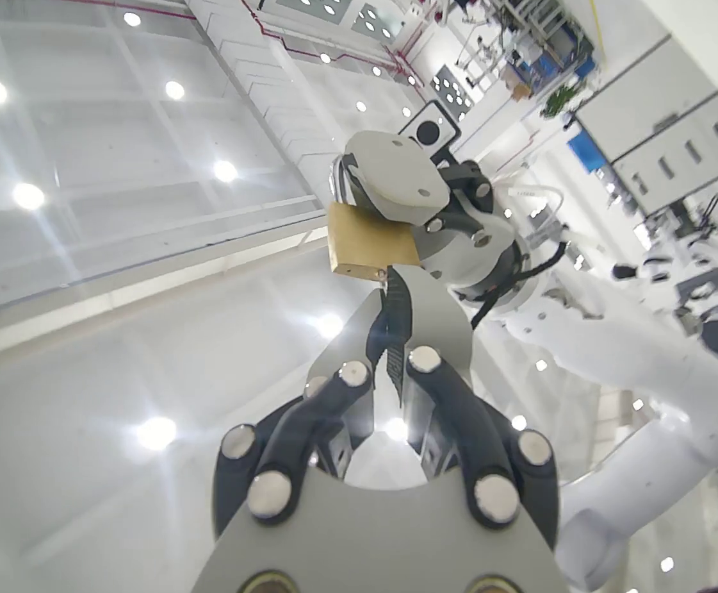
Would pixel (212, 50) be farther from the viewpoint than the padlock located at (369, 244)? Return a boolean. true
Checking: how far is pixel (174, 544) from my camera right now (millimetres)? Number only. 1969
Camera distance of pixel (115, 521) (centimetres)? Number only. 187.8
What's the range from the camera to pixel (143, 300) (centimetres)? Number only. 274.2
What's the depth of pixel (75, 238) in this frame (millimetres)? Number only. 2666
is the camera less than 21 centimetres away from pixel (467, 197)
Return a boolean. true
